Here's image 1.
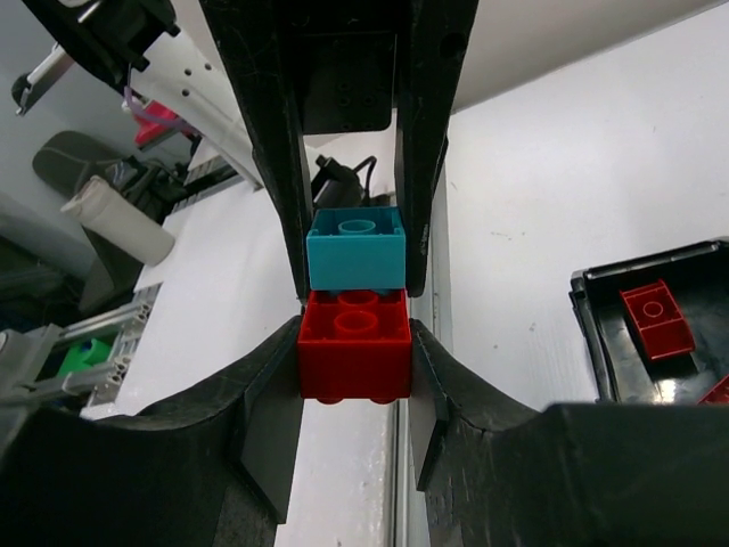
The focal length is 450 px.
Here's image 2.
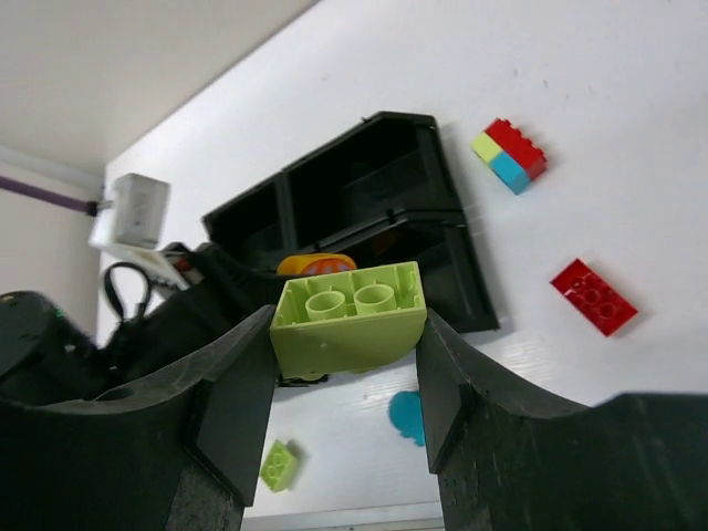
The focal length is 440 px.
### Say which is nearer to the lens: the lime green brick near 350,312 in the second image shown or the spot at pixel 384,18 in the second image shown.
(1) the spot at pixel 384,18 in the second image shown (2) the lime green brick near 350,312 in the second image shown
2

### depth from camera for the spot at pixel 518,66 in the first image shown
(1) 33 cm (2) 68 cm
2

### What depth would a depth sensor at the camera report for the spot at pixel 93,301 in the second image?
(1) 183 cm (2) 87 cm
2

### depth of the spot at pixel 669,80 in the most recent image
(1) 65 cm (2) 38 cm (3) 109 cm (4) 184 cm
2

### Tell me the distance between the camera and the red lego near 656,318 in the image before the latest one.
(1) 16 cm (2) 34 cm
2

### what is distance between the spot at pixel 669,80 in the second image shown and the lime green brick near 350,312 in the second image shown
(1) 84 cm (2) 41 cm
2

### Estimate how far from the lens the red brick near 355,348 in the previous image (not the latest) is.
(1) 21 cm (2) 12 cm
2

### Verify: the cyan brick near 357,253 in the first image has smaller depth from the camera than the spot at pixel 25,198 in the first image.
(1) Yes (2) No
1

